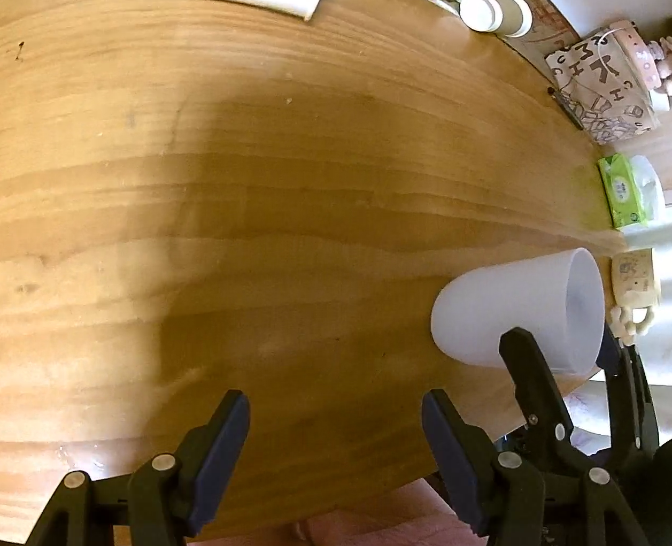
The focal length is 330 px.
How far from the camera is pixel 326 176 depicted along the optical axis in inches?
6.67

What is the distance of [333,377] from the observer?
0.154 metres

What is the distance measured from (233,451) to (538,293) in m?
0.128

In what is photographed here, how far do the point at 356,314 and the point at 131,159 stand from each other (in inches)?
5.33

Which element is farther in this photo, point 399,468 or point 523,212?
point 523,212

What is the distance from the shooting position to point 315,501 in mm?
138

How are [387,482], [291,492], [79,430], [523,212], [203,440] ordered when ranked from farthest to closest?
[523,212], [387,482], [291,492], [79,430], [203,440]

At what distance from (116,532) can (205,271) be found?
5.30 inches

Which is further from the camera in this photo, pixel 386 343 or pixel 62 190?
pixel 386 343

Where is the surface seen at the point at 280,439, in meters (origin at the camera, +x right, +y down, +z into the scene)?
(-0.026, 0.077, 0.137)

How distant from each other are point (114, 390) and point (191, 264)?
6.4 centimetres

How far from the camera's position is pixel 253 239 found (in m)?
0.147

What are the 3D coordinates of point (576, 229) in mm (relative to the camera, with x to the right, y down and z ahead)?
(290, -63, 321)

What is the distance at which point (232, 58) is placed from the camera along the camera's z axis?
6.11 inches

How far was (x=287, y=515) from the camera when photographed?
0.131 metres

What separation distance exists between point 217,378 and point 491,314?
126 mm

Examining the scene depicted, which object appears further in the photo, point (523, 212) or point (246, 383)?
point (523, 212)

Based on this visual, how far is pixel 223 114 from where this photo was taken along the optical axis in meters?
0.149

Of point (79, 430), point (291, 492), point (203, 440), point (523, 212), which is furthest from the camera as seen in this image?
point (523, 212)

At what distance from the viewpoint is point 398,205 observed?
7.41 inches

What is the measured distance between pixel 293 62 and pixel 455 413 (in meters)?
0.202

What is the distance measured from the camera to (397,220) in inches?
7.33

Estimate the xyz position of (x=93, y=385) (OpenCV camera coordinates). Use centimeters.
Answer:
(-10.2, 4.4, 10.4)
